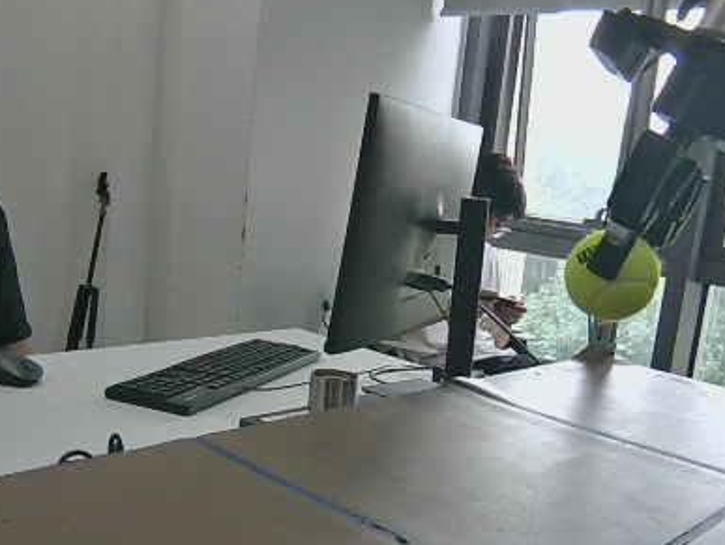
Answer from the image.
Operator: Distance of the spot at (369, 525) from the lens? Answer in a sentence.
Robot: The spot at (369, 525) is at a depth of 65.7 cm.
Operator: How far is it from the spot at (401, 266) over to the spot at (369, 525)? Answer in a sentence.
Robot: The straight-line distance between the spot at (401, 266) and the spot at (369, 525) is 60.4 cm.
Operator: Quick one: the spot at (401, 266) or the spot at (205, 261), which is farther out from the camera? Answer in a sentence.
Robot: Ranking the spot at (205, 261) and the spot at (401, 266) by depth, the farther comes out as the spot at (205, 261).
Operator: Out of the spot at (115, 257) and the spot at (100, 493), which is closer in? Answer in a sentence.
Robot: From the camera's viewpoint, the closer of the spot at (115, 257) and the spot at (100, 493) is the spot at (100, 493).
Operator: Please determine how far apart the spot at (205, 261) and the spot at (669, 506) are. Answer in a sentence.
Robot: The straight-line distance between the spot at (205, 261) and the spot at (669, 506) is 200.5 cm.
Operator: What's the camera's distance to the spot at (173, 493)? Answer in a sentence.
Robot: The range from the camera to the spot at (173, 493) is 68.0 cm.
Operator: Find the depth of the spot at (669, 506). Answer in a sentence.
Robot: Seen from the camera, the spot at (669, 506) lies at a depth of 76.4 cm.
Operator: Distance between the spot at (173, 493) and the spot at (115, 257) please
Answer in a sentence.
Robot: Measured in 3D, the distance from the spot at (173, 493) to the spot at (115, 257) is 222.5 cm.
